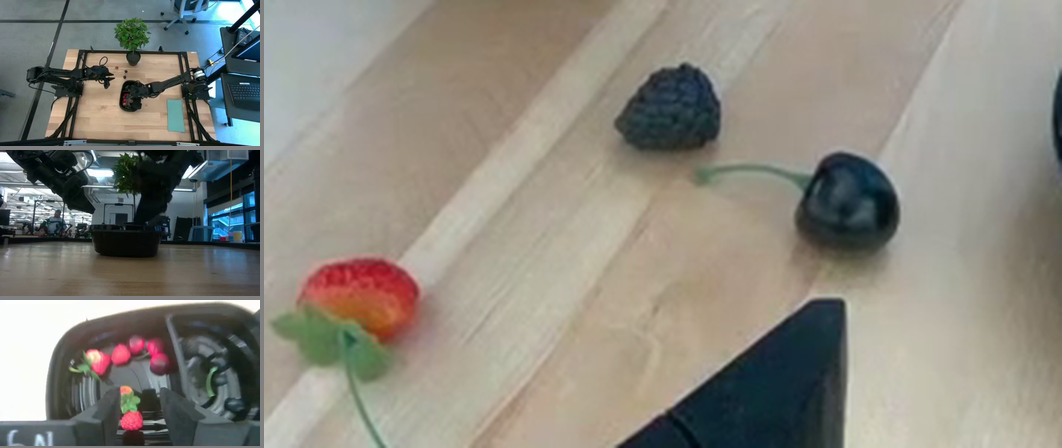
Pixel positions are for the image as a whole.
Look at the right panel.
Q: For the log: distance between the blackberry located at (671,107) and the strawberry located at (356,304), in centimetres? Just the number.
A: 8.6
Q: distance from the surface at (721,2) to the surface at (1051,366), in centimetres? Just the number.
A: 14.6
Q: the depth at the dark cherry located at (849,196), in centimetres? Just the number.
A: 22.9
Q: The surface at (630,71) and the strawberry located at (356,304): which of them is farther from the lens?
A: surface at (630,71)
